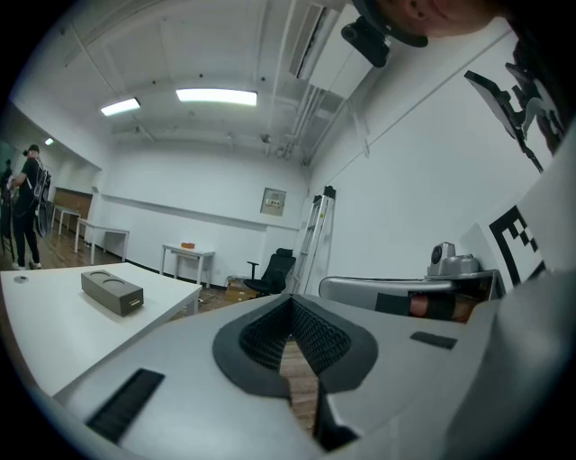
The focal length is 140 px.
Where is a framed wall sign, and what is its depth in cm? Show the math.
Location: (272, 201)
Opposite edges: (271, 215), (276, 189)
Span in the image = sqrt((276 - 271)**2 + (215 - 189)**2) = 26 px
Actual span ~ 55.4 cm
Distance = focal length * actual span / span in the image = 140 * 55.4 / 26 = 298.3 cm
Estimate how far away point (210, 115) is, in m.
1.986
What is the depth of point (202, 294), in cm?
197.1
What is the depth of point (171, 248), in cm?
180.0
